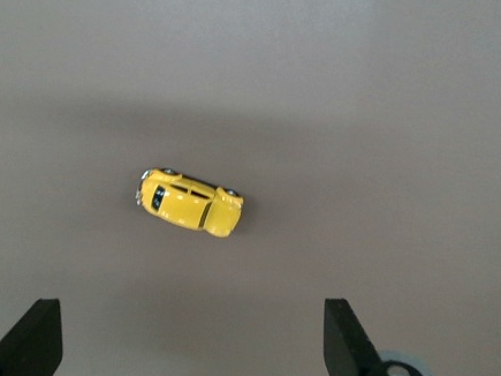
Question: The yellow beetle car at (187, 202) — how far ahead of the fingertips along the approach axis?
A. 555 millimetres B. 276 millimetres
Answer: B

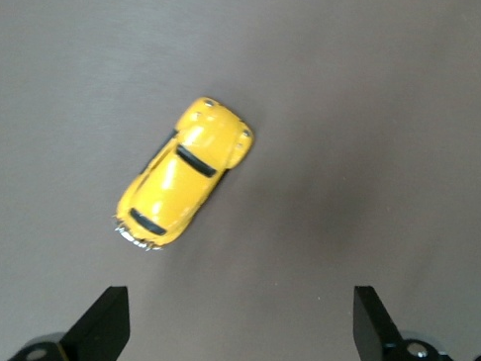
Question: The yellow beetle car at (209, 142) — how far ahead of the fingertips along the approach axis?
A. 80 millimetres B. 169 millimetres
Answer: A

